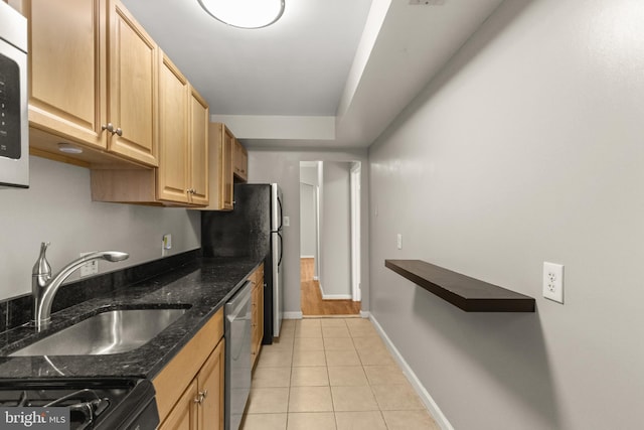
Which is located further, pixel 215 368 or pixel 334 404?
pixel 334 404

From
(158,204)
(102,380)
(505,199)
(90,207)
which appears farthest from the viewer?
(158,204)

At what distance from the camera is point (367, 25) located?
6.01 feet

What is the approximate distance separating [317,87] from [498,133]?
1849 mm

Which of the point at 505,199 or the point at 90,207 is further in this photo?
the point at 90,207

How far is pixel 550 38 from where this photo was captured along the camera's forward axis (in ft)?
3.61

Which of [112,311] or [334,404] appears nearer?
[112,311]

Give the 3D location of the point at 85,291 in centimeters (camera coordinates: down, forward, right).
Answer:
(37, 151, -116)

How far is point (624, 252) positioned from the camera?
0.84m

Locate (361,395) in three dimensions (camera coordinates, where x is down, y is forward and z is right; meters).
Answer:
(1.34, 2.29, 0.30)

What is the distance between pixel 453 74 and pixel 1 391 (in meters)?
2.23

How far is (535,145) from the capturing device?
1.17m

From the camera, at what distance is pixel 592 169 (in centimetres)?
94

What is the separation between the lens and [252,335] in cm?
242

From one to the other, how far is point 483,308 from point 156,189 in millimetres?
1629

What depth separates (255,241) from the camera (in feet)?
10.8

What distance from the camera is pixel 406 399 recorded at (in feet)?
7.34

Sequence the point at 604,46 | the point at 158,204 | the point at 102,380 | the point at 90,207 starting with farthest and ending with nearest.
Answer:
the point at 158,204 > the point at 90,207 > the point at 604,46 > the point at 102,380

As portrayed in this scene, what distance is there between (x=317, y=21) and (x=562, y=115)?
147 cm

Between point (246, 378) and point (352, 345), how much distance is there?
4.70ft

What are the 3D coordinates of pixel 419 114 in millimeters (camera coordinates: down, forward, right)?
(-749, 2299, 723)

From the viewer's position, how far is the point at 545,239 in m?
1.11

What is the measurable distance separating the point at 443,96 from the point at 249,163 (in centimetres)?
267
